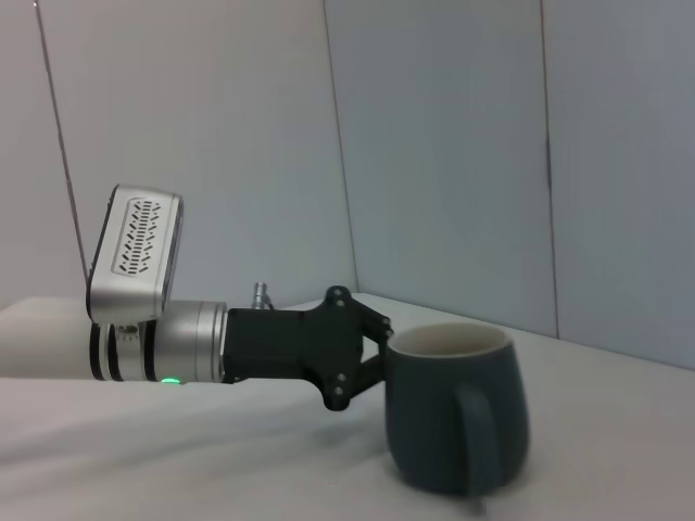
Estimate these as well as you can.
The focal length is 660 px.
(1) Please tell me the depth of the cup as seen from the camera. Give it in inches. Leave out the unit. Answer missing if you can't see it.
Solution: 15
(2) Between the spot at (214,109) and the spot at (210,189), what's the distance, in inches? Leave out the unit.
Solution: 4
